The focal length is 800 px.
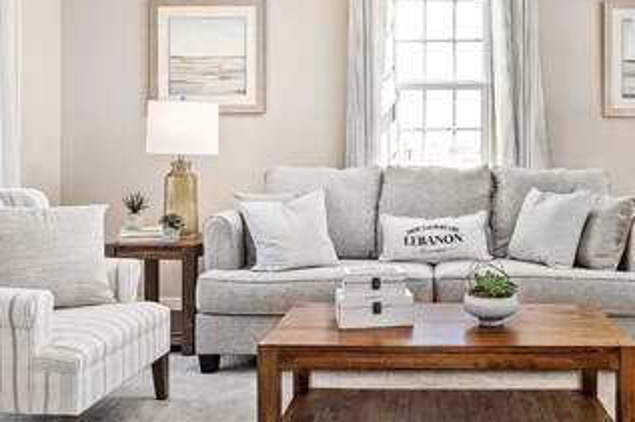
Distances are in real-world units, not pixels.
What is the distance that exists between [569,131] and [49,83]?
3.17 meters

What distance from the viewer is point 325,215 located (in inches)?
168

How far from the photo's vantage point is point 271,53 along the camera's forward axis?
502cm

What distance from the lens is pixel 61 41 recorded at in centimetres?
519

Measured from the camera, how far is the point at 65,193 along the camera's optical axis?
5.31m

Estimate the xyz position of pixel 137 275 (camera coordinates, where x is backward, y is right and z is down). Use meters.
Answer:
(-3.50, -0.73, 0.26)

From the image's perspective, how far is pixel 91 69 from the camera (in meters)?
5.20

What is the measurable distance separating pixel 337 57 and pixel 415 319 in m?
2.53

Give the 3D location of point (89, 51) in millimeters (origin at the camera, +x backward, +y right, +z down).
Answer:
(-5191, -1389, -1000)

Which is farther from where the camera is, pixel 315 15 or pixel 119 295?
pixel 315 15

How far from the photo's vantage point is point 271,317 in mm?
3801

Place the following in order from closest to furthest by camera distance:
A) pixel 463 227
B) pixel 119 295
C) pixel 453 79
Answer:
1. pixel 119 295
2. pixel 463 227
3. pixel 453 79

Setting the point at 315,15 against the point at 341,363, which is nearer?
the point at 341,363

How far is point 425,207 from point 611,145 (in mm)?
1317

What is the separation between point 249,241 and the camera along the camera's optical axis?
4186mm

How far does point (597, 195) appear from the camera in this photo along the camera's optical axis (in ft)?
13.4

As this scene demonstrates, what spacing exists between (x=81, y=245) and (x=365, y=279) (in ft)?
4.03

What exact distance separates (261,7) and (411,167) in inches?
55.5

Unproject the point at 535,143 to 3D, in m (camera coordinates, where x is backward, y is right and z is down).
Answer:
(-4.61, 1.29, -0.40)

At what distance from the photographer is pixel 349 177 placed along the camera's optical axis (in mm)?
4507

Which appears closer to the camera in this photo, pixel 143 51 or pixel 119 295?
pixel 119 295

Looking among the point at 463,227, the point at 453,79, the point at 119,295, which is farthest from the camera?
the point at 453,79

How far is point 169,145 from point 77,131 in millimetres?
1008
